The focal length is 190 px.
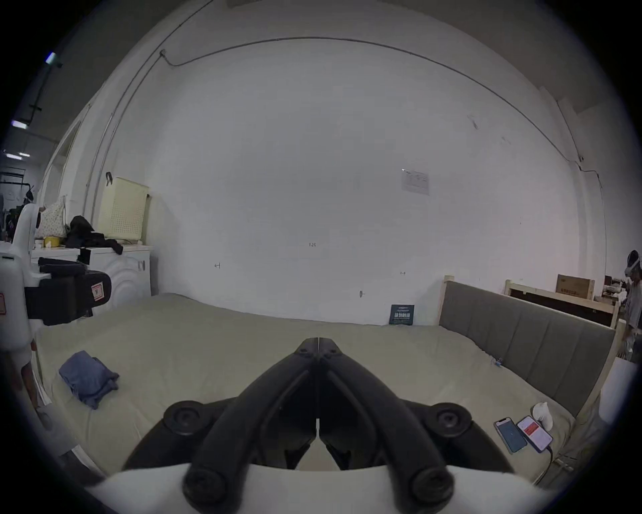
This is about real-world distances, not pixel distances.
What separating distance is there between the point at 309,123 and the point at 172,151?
1.216m

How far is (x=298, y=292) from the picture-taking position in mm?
1171

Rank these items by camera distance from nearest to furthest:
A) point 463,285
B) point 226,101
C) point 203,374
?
point 203,374, point 463,285, point 226,101

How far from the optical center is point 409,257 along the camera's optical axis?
3.817 ft

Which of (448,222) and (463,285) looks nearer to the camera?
(463,285)

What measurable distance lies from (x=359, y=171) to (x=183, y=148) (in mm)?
1449

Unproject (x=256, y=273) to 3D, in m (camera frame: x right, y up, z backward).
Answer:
(-0.411, -0.103, -1.170)

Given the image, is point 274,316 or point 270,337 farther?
point 274,316

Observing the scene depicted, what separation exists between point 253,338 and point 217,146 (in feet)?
4.409

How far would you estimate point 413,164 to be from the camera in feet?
3.732

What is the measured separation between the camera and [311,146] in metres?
1.138

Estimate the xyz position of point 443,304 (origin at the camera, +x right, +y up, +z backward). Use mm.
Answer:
(819, -313, -1078)

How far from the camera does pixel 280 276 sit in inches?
46.02

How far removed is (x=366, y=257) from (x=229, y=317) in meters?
0.898

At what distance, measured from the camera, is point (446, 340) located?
80.8 cm

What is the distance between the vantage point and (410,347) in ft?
2.575

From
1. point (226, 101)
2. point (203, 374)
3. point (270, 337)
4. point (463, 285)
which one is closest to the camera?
point (203, 374)

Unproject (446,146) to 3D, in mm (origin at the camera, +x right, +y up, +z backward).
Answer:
(996, 876, -1120)

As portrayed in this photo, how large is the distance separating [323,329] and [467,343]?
2.570ft

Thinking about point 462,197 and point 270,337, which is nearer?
point 270,337

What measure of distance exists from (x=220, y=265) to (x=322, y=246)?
2.308ft

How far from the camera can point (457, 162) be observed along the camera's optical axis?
1.126 metres

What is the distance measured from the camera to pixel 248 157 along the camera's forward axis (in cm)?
114.3
